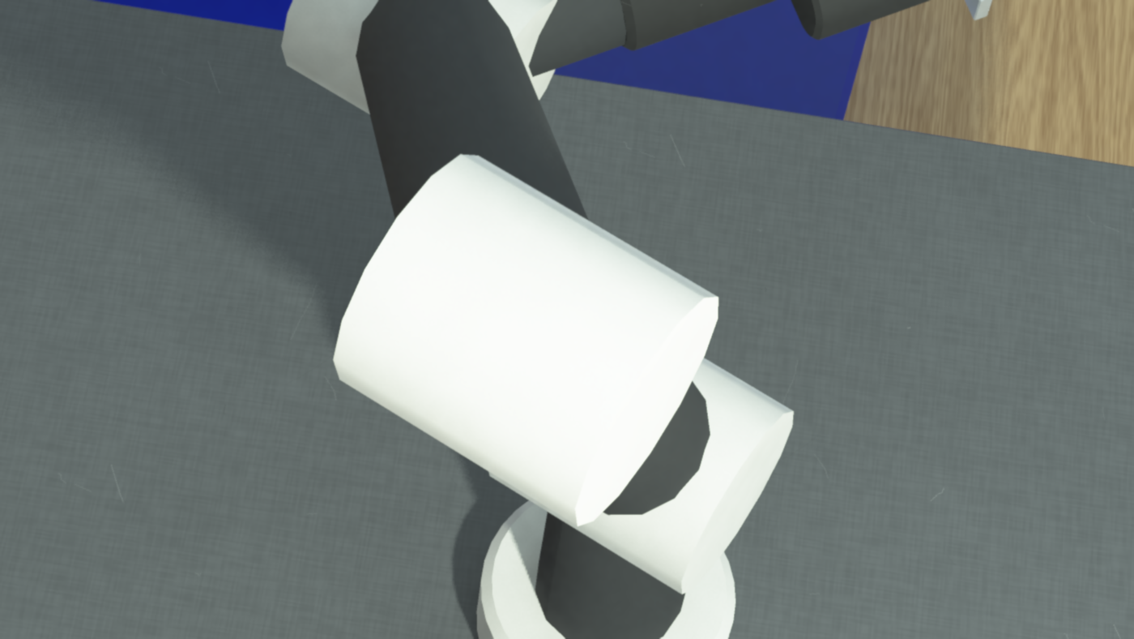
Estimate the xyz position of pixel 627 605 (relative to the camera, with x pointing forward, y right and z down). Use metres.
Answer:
(1.199, 0.023, 0.107)

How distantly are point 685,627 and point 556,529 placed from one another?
8.8 cm

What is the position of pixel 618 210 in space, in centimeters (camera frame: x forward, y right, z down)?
(138.4, 2.2, -4.7)

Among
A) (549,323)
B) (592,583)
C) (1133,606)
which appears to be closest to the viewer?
(549,323)

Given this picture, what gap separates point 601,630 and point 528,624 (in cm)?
3.4

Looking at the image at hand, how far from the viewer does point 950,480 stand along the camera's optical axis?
4.356 ft

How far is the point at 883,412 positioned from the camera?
1.342 meters

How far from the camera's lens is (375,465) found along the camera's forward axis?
1.308 metres

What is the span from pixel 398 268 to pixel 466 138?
0.121 metres

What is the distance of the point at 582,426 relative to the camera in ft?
2.883

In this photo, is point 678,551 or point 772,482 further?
point 772,482

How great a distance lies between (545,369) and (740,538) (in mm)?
438

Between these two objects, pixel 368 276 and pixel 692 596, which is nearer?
pixel 368 276

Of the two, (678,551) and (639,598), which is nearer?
(678,551)

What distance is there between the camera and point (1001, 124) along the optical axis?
7.680ft

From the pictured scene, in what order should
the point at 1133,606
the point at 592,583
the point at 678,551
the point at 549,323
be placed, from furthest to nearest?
the point at 1133,606 → the point at 592,583 → the point at 678,551 → the point at 549,323

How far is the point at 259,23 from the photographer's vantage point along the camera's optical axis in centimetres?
230.9

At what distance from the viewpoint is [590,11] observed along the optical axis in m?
1.204

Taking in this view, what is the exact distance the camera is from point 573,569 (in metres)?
1.189

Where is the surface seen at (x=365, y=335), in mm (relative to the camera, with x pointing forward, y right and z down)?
(898, -57, 4)

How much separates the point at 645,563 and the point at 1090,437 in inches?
11.33

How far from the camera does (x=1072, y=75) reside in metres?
2.370
